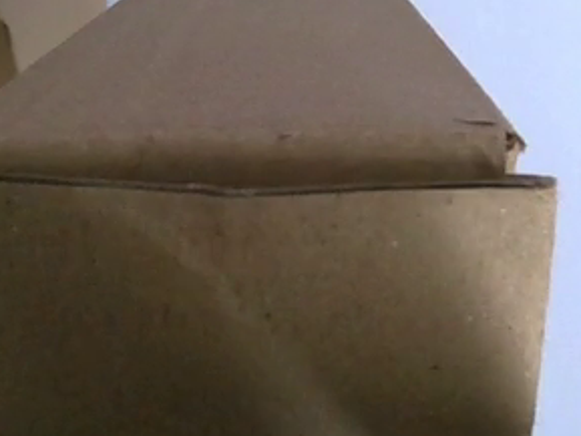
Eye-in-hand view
What is the distance between the camera and pixel (477, 394) (centimeters)? Number only.
6.9
Length of the straight line joining pixel (234, 105) and pixel (65, 346) (centimeters)? Number only.
2.6
Report the depth value at pixel (61, 199). In centimeters, please. Number only.
6.3
Is pixel (65, 346) less than 16 centimetres from the camera? (yes/no)
yes
Give me the range from the camera to pixel (252, 394). In centimeters, please. Number only.
6.9
What distance separates pixel (537, 191) from the camera (centimeters)? Number only.
6.2
Quick one: depth of pixel (234, 105) (centimeters)? Number only.
7.1
What's the distance to pixel (318, 364) from the camera position (centimeters)? Number only.
6.8
